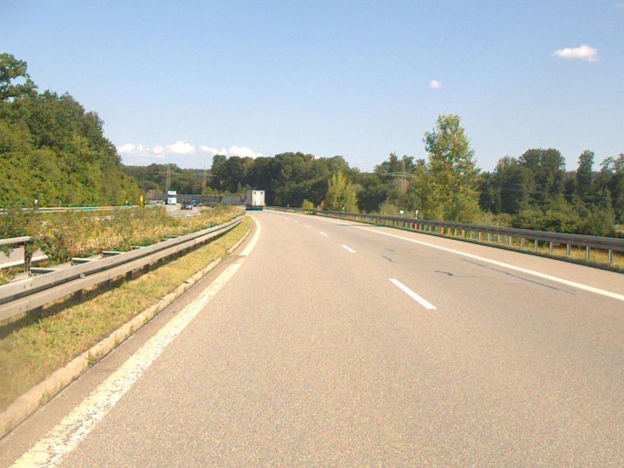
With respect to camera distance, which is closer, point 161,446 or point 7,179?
point 161,446

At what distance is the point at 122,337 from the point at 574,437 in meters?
5.58

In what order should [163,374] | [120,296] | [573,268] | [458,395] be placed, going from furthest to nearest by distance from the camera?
[573,268] → [120,296] → [163,374] → [458,395]

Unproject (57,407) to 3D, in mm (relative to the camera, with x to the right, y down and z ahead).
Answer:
(-1898, 1231, 7213)

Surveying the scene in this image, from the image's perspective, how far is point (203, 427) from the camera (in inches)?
260

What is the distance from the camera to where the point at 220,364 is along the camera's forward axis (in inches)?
359

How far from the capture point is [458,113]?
7045cm

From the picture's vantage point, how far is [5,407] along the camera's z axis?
22.4 ft

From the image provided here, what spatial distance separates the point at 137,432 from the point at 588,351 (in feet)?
18.1

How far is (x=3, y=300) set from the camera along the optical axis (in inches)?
325

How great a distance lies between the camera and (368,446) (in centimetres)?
605

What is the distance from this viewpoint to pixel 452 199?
227 feet

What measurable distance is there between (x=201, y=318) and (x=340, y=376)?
463 cm

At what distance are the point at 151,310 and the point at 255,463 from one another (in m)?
7.19

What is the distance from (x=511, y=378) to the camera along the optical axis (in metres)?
8.53

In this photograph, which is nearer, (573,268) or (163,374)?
(163,374)

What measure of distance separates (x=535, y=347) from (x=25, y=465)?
6.42m

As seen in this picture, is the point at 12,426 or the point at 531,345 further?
the point at 531,345

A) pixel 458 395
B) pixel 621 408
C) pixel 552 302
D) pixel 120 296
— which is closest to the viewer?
pixel 621 408

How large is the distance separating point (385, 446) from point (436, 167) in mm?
65601

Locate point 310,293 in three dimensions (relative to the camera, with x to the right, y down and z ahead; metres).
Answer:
(-0.03, 0.97, 16.49)

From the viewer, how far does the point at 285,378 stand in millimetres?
8464

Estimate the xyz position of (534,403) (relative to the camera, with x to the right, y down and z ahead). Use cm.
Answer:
(171, 124, 739)
